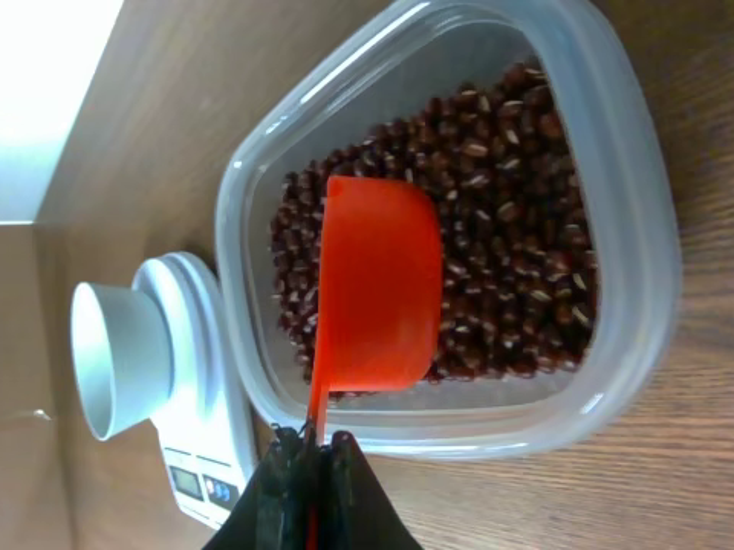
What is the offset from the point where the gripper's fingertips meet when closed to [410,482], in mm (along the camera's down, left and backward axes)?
(65, -29, -147)

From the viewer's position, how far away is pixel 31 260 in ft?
3.319

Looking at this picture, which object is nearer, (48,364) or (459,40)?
(459,40)

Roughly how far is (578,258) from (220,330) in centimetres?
25.9

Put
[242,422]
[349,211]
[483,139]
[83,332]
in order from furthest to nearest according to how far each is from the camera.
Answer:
[83,332] > [242,422] > [483,139] > [349,211]

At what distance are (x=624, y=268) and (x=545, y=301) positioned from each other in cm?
5.2

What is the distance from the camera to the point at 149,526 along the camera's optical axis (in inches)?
21.90

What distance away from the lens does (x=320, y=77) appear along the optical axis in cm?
15.2

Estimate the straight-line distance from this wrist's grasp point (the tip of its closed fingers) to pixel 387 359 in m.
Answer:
0.035

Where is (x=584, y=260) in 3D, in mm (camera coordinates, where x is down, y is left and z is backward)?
(-4, -57, -136)

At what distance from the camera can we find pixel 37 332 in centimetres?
99.4

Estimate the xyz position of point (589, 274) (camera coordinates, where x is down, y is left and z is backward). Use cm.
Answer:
(0.0, -5.8, -13.5)

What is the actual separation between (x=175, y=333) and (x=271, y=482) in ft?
1.006

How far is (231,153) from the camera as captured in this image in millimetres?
349

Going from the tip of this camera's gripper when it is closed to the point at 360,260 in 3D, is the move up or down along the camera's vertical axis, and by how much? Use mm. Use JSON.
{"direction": "up", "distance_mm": 38}

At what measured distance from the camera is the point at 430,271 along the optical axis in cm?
12.8

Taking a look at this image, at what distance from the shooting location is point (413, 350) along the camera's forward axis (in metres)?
0.126

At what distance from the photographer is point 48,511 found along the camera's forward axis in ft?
3.107

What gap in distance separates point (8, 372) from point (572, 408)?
115.8 centimetres

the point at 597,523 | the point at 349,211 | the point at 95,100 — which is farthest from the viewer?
the point at 95,100

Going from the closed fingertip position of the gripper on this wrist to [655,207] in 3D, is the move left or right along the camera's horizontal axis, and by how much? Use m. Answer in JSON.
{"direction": "right", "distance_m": 0.060}

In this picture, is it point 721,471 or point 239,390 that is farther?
point 239,390

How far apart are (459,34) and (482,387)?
0.105 metres

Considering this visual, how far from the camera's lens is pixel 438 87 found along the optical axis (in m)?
0.152

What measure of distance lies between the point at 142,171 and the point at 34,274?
72.7 centimetres

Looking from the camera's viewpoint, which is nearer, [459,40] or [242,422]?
[459,40]

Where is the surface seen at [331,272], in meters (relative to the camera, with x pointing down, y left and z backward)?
(-0.001, 0.009, -0.119)
